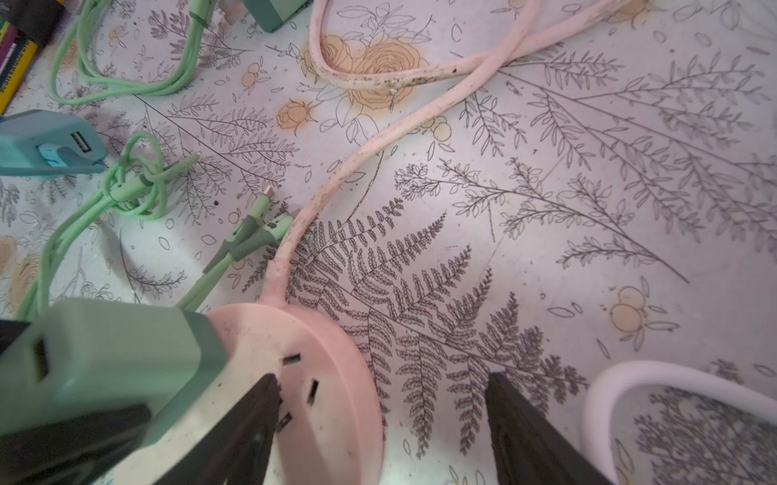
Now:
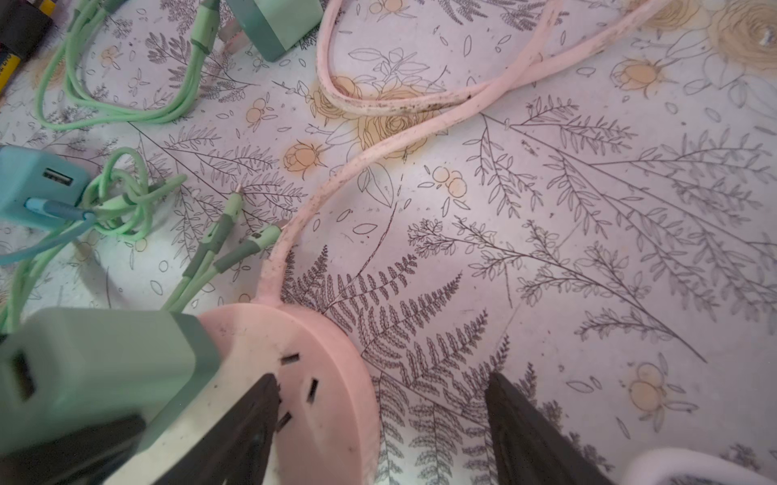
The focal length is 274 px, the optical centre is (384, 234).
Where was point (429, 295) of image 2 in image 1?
[414, 234]
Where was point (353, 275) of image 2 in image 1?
[343, 221]
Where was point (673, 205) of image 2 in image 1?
[659, 132]
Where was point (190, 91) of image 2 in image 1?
[190, 63]
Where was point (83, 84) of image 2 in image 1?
[94, 64]
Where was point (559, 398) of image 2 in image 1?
[540, 324]
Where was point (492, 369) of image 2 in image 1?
[475, 300]
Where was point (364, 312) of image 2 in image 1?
[353, 254]
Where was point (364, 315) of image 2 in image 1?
[354, 257]
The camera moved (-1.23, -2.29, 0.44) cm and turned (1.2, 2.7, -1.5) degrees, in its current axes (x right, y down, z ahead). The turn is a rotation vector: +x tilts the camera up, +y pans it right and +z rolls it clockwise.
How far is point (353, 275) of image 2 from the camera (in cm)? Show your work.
Same point in image 1: (343, 221)
Lens distortion: small
With the camera's turn undone = (343, 221) rotated by (-1.2, -2.7, 1.5) degrees = (330, 225)
Disparity in y = 225 - 275 = -50 px
Pixels from centre = 225 - 234 = -9 px
Depth = (focal length * move down - pixels from centre * move ahead) / disparity = (274 * (-2.29) - (-9) * 0.44) / (-50) = (-627.46 - (-3.96)) / (-50) = -623.5 / (-50) = 12.5 cm
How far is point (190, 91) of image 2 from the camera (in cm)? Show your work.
Same point in image 1: (190, 63)
Lens distortion: small, but non-square pixels can throw off triangulation
Depth ≈ 17.4 cm
